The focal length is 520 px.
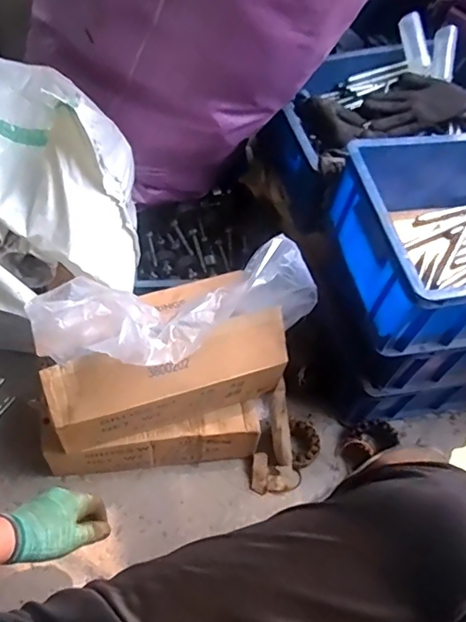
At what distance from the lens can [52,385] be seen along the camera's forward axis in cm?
68.6

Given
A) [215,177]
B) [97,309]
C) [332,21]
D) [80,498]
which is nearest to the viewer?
[80,498]

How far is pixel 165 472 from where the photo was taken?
2.993ft

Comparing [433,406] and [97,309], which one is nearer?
[97,309]

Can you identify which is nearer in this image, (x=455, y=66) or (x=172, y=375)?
(x=172, y=375)

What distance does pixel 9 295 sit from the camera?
2.647ft

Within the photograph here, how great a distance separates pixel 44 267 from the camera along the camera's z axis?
83.9cm

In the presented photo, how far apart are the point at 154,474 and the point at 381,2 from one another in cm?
115.5

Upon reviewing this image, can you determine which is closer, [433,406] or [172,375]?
[172,375]

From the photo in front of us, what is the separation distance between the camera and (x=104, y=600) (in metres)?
0.418

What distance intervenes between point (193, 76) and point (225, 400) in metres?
0.491

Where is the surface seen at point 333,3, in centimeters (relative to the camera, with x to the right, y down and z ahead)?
(11.7, -37.5, 71.0)

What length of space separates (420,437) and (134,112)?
2.561 feet

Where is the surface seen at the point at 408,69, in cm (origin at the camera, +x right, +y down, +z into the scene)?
(30.9, -43.2, 105.3)

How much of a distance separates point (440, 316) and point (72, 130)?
1.758ft

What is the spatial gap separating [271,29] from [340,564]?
0.651 meters

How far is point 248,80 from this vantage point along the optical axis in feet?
2.612

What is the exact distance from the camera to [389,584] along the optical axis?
0.383m

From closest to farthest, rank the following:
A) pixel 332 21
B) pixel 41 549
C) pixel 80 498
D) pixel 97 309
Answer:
pixel 41 549 < pixel 80 498 < pixel 97 309 < pixel 332 21

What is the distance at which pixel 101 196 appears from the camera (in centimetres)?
77.2

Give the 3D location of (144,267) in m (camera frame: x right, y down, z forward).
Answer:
(-0.187, -0.086, 1.068)

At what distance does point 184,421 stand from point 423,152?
55.5 cm

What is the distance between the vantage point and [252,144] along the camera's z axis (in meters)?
1.175
